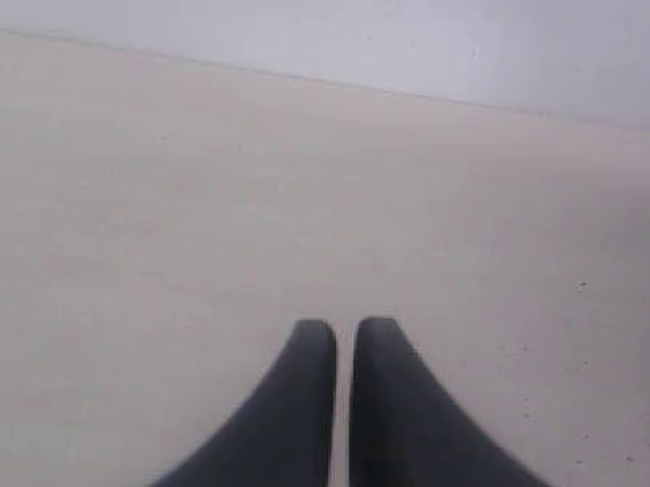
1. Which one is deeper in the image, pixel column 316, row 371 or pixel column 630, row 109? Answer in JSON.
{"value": "pixel column 630, row 109"}
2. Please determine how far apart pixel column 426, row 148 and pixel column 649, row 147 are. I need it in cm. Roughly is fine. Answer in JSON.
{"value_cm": 21}
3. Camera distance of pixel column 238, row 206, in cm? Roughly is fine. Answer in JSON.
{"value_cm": 50}
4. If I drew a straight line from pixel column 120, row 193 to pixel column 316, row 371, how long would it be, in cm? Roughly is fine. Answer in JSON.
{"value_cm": 42}
